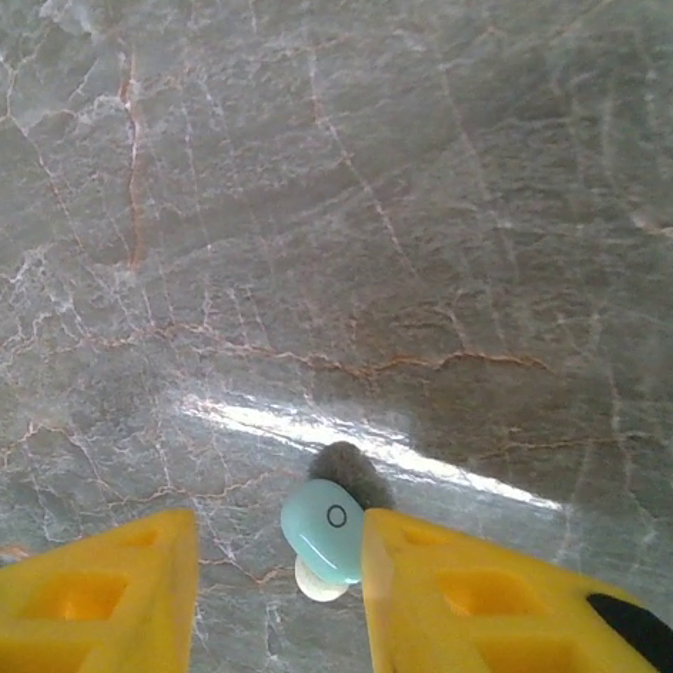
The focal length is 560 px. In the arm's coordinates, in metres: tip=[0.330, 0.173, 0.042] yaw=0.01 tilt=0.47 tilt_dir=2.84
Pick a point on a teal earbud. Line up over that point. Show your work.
Teal earbud: at (325, 531)
Spot straight below the gripper: (332, 463)
Offset right in the picture ~ 0.002 m
Offset up in the picture ~ -0.010 m
Picture right, in the arm's axes = (cos(yaw), sin(yaw)) = (cos(0.01), sin(0.01)) = (1.000, 0.010)
Picture up, in the arm's axes = (-sin(yaw), cos(yaw)) = (-0.010, 1.000)
Move = offset right * picture right + offset up * picture up = 0.002 * (1.000, 0.010) + (-0.010) * (-0.010, 1.000) = (0.002, -0.010) m
Goal = tip + move = (0.330, 0.173) + (0.002, -0.010) = (0.332, 0.163) m
Length of the move = sqrt(0.002**2 + (-0.010)**2) = 0.010 m
Already lined up (within 0.02 m)? 0.010 < 0.02, so yes
